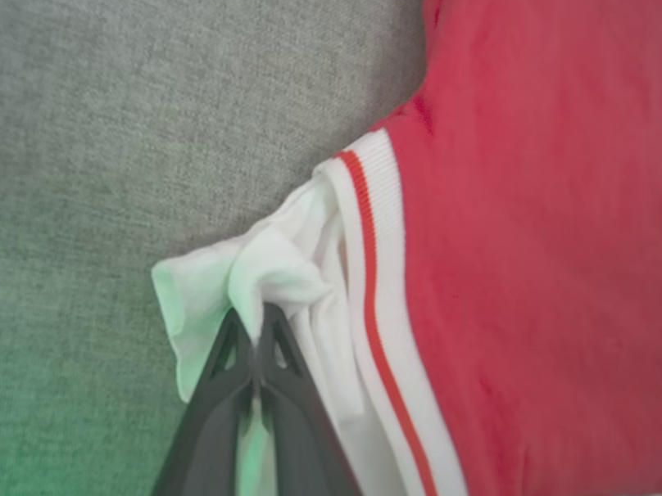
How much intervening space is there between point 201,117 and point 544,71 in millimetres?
128

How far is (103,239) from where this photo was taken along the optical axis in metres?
0.08

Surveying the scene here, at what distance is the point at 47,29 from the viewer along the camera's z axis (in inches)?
2.81

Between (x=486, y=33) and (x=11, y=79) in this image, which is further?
(x=486, y=33)

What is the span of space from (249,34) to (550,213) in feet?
0.42

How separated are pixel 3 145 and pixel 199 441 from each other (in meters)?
0.07

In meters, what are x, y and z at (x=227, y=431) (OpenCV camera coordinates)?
(-0.017, 0.030, 0.064)

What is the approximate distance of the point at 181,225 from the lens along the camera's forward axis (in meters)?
0.09

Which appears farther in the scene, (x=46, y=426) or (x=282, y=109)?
(x=282, y=109)

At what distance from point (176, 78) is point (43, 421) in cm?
8.0

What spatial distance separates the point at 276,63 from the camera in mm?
97

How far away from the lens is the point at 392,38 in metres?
0.12

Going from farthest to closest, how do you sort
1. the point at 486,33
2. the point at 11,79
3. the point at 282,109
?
the point at 486,33
the point at 282,109
the point at 11,79

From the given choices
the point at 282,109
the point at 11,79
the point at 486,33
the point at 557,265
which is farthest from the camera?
the point at 557,265

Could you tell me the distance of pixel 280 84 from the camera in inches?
3.86

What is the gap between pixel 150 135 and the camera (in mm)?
82

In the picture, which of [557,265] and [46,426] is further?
[557,265]

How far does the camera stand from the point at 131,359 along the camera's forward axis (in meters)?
0.08

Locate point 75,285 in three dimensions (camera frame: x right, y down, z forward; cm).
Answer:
(-5.3, 0.8, 7.7)

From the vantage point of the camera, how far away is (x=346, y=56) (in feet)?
0.36

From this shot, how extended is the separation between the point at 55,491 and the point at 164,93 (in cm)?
9.1

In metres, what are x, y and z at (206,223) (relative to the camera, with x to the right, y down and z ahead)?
(-0.028, -0.006, 0.090)
